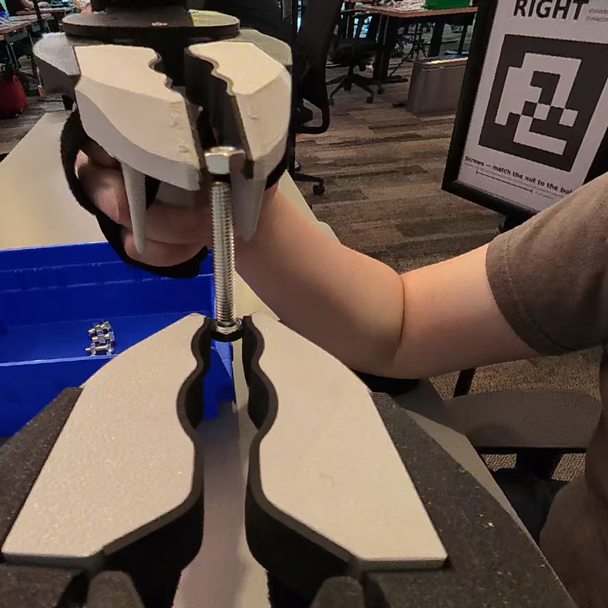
| farther from lens, the bare forearm at pixel column 332, row 292 or the surface at column 40, row 15 | the surface at column 40, row 15 |
| depth of the surface at column 592, row 554 | 38.5 cm |
| the long threaded bolt at pixel column 223, row 246 vs the surface at column 591, row 317 nearer | the long threaded bolt at pixel column 223, row 246 |
| the surface at column 564, row 310 depth estimate | 34.6 cm |
| the surface at column 27, row 191 z distance from camera | 99.0 cm |
| excess range of the surface at column 347, row 256 relative to the surface at column 120, row 380 | 26.2 cm |
